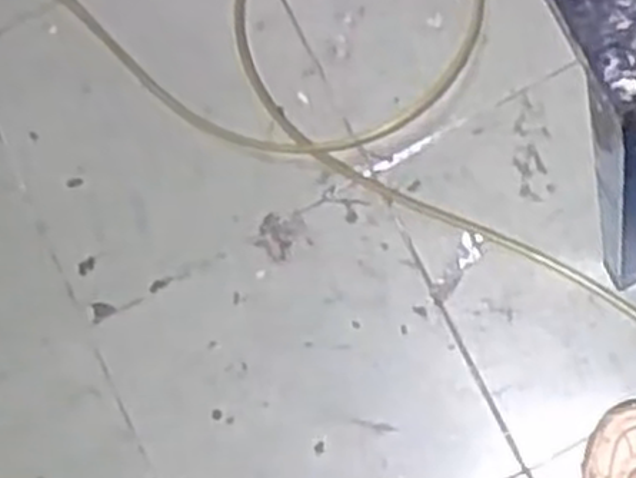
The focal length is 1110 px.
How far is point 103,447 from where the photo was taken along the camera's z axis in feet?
4.454

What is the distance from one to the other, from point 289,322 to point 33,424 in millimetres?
321

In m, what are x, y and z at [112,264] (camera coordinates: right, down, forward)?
(-0.241, 0.032, 1.411)

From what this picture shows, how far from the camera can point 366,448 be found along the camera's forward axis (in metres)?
1.284

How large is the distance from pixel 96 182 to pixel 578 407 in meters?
0.645

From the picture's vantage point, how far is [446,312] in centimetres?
128.7

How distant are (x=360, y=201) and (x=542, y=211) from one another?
21.6 centimetres

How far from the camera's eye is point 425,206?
1308 mm

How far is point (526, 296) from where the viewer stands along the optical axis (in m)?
1.260

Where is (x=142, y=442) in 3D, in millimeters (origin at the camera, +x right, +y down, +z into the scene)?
(-199, 240, 1353)

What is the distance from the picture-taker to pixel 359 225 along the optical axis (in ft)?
4.339

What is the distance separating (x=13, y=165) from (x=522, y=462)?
71.4 cm

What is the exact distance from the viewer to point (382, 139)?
1338mm

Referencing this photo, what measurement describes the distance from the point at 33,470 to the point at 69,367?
0.124 metres

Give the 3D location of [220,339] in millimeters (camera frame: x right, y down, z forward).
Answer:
(-109, 120, 1352)

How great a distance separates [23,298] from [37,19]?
0.346 m

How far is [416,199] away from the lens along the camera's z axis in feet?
4.302

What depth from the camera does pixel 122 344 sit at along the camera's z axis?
138.4 centimetres
